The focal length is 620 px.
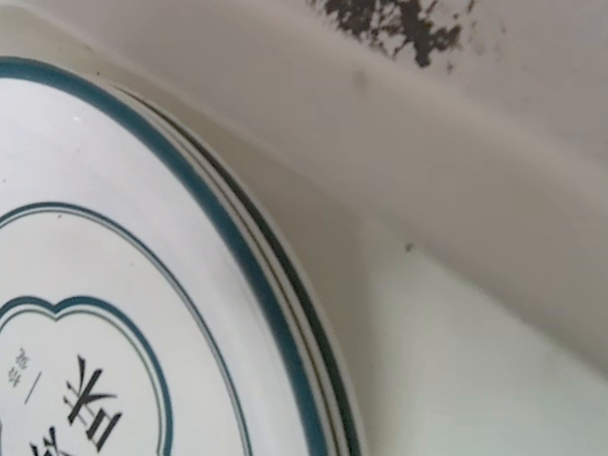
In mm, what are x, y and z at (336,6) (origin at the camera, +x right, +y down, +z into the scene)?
(7, -46, 135)

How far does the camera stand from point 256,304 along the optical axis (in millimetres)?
127

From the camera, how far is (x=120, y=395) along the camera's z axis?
0.154 m

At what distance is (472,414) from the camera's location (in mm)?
131

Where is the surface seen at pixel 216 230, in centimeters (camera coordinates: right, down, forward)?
(-1.9, 0.0, 12.8)

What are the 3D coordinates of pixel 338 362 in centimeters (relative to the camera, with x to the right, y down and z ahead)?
(0.7, 2.6, 13.6)

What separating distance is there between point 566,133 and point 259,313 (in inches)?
2.64

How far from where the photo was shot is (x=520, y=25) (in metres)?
0.120

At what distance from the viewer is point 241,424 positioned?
13.5 cm

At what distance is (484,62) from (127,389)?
0.353 feet

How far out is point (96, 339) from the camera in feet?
0.505

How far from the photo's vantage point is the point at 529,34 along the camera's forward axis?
12.0cm

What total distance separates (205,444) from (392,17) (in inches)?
3.82

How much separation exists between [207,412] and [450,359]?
0.054 metres

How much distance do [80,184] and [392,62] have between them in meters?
0.076

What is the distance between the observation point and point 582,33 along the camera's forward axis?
11.6 centimetres

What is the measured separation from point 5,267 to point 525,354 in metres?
0.131

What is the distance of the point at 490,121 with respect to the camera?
0.125m
